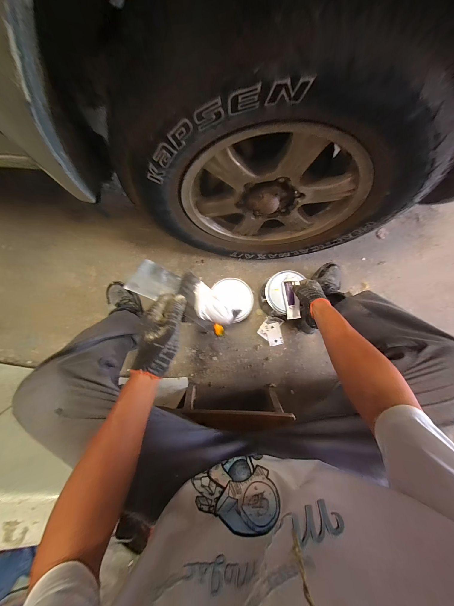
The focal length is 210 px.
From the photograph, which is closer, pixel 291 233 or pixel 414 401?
pixel 414 401

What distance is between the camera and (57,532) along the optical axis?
8.88 inches

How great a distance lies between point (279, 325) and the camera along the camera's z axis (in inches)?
31.54

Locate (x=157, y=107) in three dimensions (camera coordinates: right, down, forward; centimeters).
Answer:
(-9.2, -25.9, 27.4)

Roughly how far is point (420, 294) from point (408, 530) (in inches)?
38.29

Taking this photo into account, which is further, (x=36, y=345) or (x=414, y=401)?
(x=36, y=345)

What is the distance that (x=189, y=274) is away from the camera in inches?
13.75

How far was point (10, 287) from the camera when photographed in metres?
0.744

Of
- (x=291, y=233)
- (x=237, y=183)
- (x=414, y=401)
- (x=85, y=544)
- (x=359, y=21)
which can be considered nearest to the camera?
(x=359, y=21)

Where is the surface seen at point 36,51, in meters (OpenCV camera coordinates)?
(-0.218, -0.287, 0.236)

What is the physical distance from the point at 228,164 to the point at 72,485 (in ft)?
1.786

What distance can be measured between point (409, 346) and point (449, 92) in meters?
0.377

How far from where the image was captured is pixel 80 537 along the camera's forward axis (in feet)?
0.747

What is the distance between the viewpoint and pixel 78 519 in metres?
0.233

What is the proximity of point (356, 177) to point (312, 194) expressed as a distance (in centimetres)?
9.0

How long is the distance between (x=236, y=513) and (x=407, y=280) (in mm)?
1016

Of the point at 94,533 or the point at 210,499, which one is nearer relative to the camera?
the point at 94,533

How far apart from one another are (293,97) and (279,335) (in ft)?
2.218

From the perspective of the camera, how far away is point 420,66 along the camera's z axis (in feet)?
0.722

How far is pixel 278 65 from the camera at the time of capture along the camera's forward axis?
22.2cm

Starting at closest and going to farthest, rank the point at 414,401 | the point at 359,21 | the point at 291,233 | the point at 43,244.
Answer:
the point at 359,21 → the point at 414,401 → the point at 291,233 → the point at 43,244

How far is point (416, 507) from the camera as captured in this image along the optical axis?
20.2cm

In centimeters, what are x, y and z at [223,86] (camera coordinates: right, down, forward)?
(-0.4, -25.4, 24.2)
